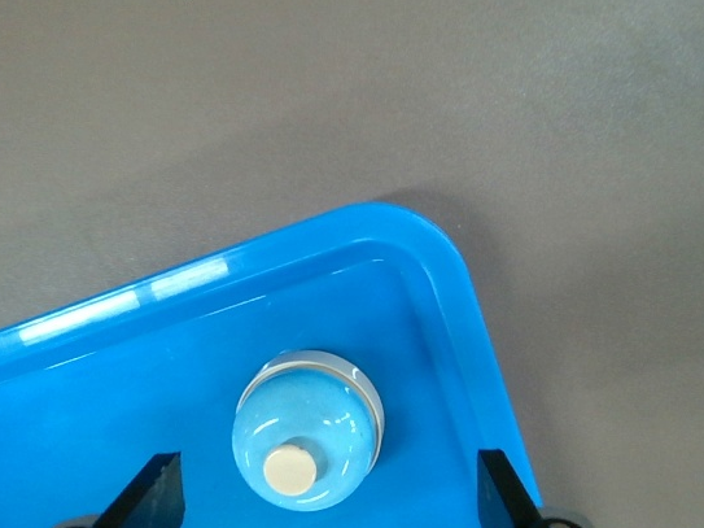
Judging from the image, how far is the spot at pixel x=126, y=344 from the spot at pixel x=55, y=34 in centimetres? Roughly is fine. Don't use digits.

fourteen centimetres

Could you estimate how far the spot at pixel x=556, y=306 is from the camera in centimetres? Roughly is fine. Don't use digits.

twenty-one centimetres

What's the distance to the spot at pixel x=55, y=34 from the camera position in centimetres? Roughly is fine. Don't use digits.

twenty-two centimetres

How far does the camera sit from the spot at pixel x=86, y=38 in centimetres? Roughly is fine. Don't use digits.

twenty-two centimetres

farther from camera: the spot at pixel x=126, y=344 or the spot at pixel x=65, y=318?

the spot at pixel x=126, y=344

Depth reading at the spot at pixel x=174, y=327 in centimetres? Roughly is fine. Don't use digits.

twenty-three centimetres

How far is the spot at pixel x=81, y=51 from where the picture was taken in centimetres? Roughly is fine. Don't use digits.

twenty-two centimetres

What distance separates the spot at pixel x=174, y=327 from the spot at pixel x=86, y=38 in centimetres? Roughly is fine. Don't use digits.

thirteen centimetres

